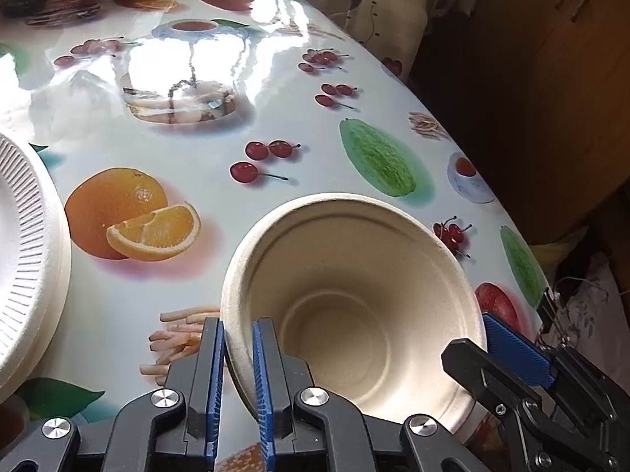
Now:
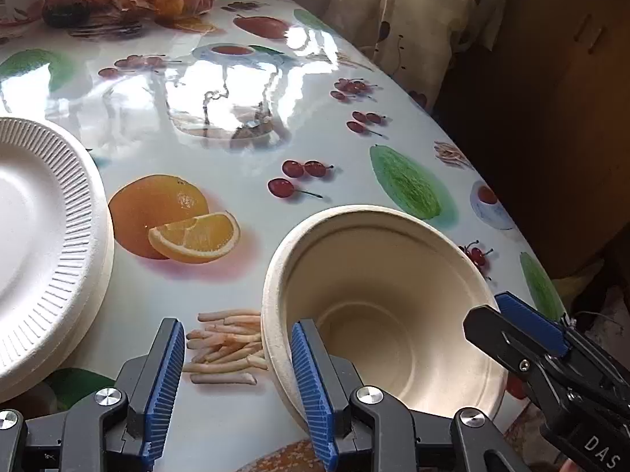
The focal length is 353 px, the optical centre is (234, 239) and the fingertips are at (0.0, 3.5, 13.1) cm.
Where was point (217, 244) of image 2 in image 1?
[176, 239]
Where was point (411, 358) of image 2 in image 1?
[386, 349]
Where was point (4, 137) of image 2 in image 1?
out of view
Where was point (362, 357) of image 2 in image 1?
[333, 349]
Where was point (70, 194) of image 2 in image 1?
[22, 202]
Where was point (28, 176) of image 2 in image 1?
out of view
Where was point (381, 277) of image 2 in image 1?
[349, 268]
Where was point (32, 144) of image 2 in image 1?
out of view
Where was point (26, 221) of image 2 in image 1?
out of view
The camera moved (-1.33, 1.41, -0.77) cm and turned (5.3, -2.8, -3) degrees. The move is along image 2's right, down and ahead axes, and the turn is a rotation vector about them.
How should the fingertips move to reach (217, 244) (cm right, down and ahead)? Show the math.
Match in image 1: (176, 239)
Lens distortion: small
Corrected for the turn = (176, 239) rotated by (-5.3, 2.8, 3) degrees = (193, 269)
Disparity in y = 269 − 244 = 25 px
Pixels from centre = 269 − 239 = 30 px
Depth = (focal length × move down − pixels from centre × move ahead) ÷ disparity = (353 × 1.41 − 30 × (-0.77)) ÷ 25 = (497.73 − (-23.1)) ÷ 25 = 520.83 ÷ 25 = 20.8 cm
Right of the camera = (x − centre x) × depth ÷ focal length = (217 − 234) × 20.8 ÷ 353 = -1.0 cm
Down from the camera = (y − centre y) × depth ÷ focal length = (244 − 239) × 20.8 ÷ 353 = 0.3 cm
From the fingertips = (right, down, depth) − fingertips = (-1.0, 0.3, 20.8) − (0.0, 3.5, 13.1) = (-1.0, -3.2, 7.7) cm
If I closed now, would that point be between the fingertips? no
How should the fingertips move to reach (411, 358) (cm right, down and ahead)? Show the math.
Match in image 1: (386, 349)
Lens distortion: too large to triangulate
Estimated depth ≈ 17.3 cm
Right of the camera ≈ 10.0 cm
Down from the camera ≈ 6.7 cm
From the fingertips = (right, down, depth) − fingertips = (10.0, 6.7, 17.3) − (0.0, 3.5, 13.1) = (10.0, 3.2, 4.2) cm
If I closed now, would that point be between the fingertips? no
